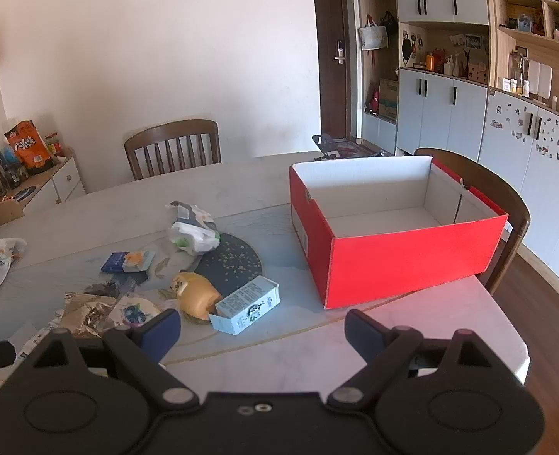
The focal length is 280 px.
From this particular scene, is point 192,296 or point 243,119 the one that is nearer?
point 192,296

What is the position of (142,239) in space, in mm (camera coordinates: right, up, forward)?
(-255, -20, 496)

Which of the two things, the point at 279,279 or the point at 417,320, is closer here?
the point at 417,320

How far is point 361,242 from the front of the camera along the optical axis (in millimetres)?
288

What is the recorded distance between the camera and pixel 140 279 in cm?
40.4

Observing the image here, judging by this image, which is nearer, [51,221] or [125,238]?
[125,238]

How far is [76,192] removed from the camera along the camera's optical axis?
112.6 cm

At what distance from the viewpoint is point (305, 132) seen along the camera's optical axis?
1.494 meters

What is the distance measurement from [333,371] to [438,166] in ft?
1.324

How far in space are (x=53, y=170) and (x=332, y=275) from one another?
1.233m

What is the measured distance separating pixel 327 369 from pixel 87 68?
1.446 metres

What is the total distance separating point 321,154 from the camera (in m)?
0.801

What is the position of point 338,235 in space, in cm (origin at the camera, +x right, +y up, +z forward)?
(9.7, -1.3, 47.1)

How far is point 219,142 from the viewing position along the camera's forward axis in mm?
1306

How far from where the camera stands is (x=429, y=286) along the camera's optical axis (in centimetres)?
35.7

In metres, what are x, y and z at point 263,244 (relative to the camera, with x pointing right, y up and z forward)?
(-0.026, -0.027, 0.467)

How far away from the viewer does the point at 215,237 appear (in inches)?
17.09

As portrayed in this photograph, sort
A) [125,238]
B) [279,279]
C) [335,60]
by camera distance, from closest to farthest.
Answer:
[279,279] < [125,238] < [335,60]

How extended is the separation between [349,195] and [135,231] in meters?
0.412

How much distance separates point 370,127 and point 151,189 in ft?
9.315

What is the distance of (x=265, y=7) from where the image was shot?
107.3 centimetres

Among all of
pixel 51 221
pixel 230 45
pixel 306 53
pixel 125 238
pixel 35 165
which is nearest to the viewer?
pixel 125 238

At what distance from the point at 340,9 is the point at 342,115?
130.5 centimetres
